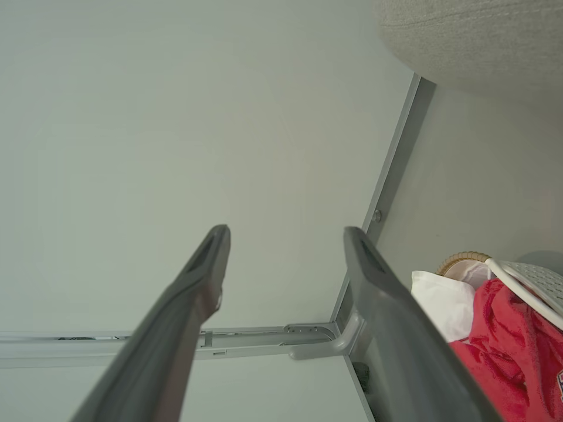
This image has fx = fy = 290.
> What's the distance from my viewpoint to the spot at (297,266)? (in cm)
Roughly 81.3 centimetres.
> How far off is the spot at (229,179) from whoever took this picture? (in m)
Depth: 0.651 metres.
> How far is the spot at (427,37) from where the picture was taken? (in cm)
About 24.1 centimetres.
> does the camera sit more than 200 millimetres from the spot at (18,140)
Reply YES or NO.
YES.
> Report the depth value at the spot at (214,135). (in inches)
About 23.6 inches from the camera.
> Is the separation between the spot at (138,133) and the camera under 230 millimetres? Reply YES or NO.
NO.
